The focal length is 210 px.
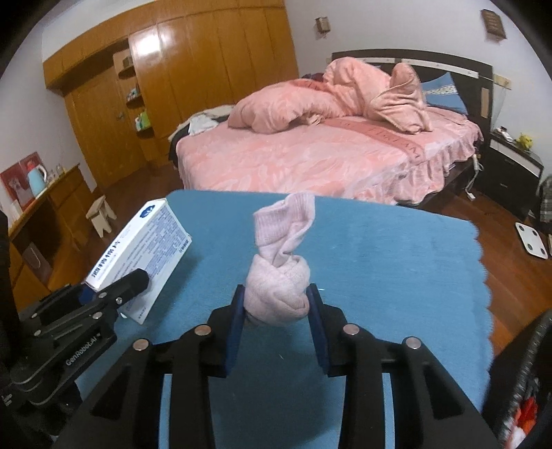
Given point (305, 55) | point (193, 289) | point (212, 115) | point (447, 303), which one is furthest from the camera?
point (305, 55)

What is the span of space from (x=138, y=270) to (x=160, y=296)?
0.10 m

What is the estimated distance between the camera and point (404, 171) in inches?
22.56

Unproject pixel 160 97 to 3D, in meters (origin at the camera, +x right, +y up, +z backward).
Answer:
(-1.480, 1.771, -1.980)

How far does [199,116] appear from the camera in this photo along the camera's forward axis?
130.0 centimetres

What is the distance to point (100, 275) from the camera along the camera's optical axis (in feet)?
0.39

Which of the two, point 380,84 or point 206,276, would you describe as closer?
point 206,276

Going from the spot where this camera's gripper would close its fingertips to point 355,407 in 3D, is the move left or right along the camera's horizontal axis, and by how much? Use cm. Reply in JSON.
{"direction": "right", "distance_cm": 2.0}

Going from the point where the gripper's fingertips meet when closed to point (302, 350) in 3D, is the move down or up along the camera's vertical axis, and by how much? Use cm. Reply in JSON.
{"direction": "down", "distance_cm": 5.8}

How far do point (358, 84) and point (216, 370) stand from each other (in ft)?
3.74

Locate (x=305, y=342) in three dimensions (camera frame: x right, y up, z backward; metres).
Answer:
(0.024, -0.089, -0.162)

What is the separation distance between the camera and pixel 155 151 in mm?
2494

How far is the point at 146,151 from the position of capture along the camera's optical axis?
245.5 cm

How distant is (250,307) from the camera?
4.22 inches

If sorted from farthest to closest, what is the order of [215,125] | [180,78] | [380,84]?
[180,78] → [215,125] → [380,84]

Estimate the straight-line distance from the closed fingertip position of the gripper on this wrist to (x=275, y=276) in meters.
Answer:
0.03

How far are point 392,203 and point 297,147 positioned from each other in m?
0.36

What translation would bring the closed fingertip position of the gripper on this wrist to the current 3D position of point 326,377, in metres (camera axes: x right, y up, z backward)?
(0.038, -0.073, -0.006)

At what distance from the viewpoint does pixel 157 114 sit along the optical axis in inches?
82.97

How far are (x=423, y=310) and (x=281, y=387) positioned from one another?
0.470 ft

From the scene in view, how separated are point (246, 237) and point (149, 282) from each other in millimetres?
142

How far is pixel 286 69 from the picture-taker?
256.2cm

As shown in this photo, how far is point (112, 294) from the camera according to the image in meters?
0.11

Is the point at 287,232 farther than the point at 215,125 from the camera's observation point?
No

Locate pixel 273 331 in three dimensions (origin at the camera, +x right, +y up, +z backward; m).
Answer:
(-0.002, -0.084, -0.174)

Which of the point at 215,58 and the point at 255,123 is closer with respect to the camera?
the point at 255,123

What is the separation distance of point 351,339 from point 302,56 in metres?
3.61
